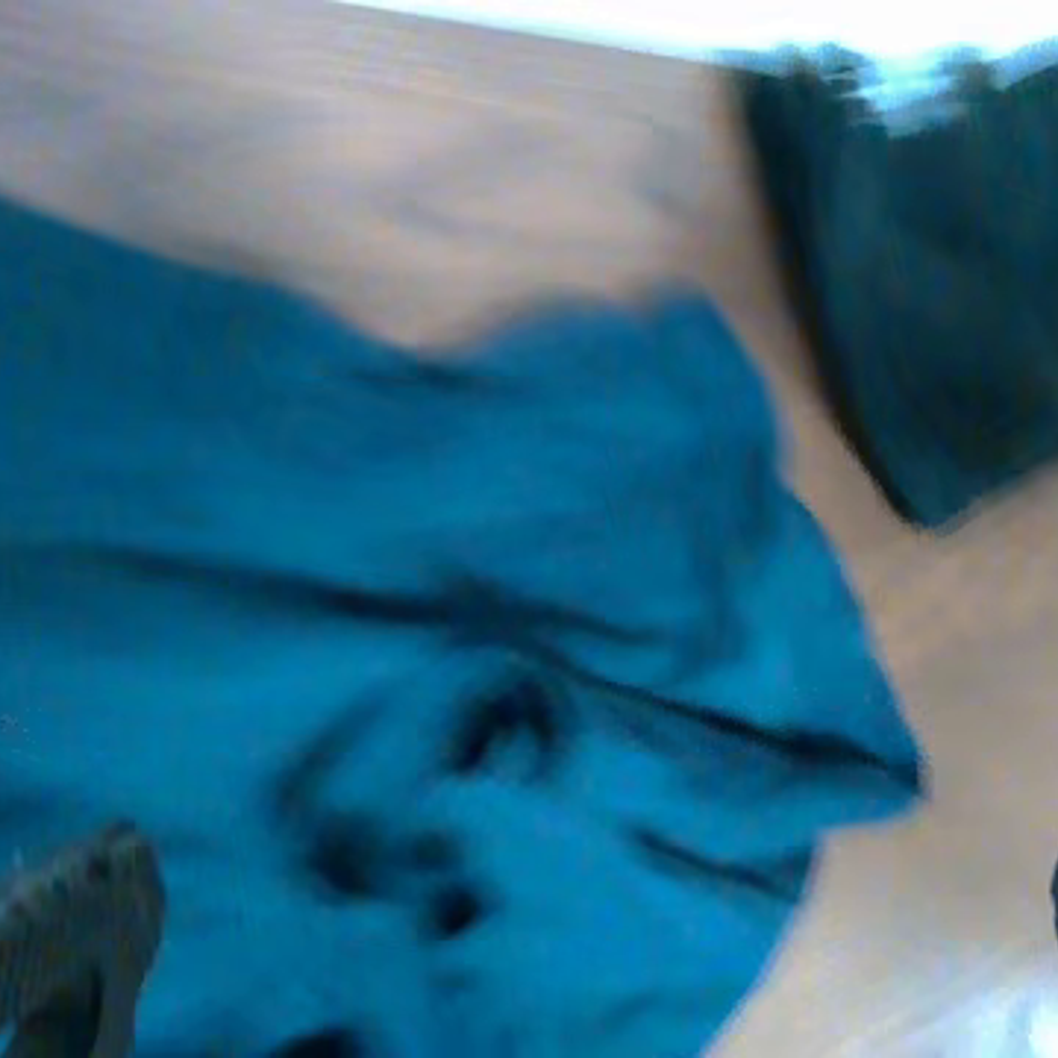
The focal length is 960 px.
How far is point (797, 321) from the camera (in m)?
0.50
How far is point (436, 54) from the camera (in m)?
0.42
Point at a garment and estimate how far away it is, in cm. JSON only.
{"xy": [274, 589], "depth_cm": 33.1}
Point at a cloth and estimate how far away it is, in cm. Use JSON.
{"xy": [988, 310], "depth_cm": 53.0}
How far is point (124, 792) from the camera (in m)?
0.29
